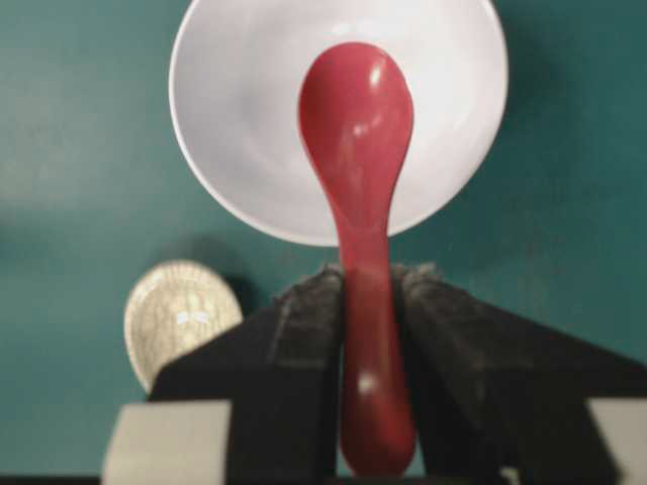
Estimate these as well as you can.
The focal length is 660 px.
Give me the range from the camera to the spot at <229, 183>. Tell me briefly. Depth: 30.3 centimetres.
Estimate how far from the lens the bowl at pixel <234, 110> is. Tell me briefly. 33.2 centimetres.
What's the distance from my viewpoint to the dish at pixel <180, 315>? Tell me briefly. It's 34.8 centimetres away.
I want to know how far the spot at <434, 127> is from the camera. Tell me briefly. Estimated at 32.7 centimetres.
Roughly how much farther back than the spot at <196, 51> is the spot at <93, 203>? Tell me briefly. 5.8 centimetres.
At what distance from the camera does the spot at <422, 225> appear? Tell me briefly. Roughly 34.8 centimetres.
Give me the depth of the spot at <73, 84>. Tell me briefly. Close to 37.6 centimetres.
